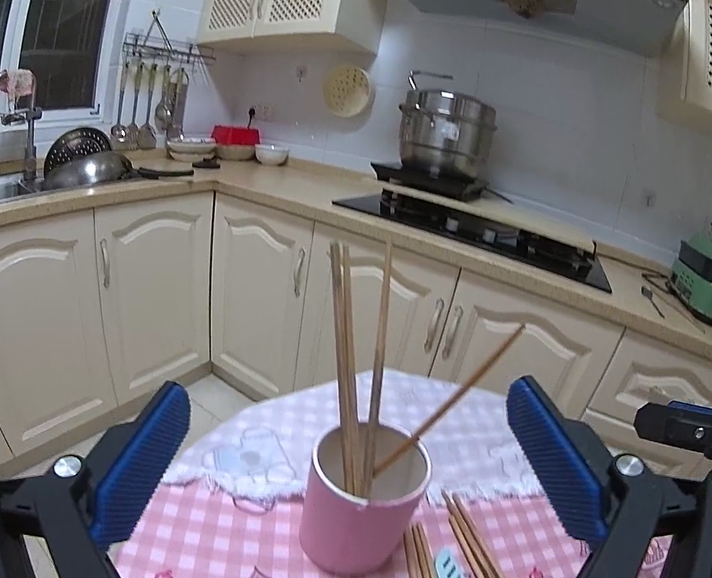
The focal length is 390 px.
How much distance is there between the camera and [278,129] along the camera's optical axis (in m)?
1.681

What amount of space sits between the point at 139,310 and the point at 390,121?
113.3cm

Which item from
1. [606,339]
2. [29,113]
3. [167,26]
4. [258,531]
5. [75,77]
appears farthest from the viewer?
[167,26]

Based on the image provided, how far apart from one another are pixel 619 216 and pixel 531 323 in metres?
0.669

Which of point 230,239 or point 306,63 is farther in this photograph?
point 306,63

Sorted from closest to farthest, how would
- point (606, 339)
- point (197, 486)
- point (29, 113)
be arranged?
point (197, 486) < point (606, 339) < point (29, 113)

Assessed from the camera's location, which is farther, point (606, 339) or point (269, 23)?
point (269, 23)

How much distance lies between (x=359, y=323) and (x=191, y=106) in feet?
4.273

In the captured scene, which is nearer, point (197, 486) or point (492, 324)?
point (197, 486)

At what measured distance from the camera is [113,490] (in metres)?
0.064

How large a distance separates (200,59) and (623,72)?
1.735 meters

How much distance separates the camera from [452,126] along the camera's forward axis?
97.5cm

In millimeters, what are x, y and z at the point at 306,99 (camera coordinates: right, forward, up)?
(-217, 1566, 832)

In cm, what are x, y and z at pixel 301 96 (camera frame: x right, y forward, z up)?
(-23.8, 157.1, 85.2)

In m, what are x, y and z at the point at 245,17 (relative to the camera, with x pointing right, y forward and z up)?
(-0.439, 1.241, 1.082)

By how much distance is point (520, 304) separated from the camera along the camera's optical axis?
31.82 inches

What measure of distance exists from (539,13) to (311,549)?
1.360 m

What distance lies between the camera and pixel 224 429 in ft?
1.218

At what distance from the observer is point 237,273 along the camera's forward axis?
1.225m

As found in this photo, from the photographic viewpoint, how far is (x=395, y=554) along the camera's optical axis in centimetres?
27.2

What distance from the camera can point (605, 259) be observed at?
110.0cm

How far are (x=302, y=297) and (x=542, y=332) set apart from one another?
657 millimetres

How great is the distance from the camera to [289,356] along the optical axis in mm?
1215
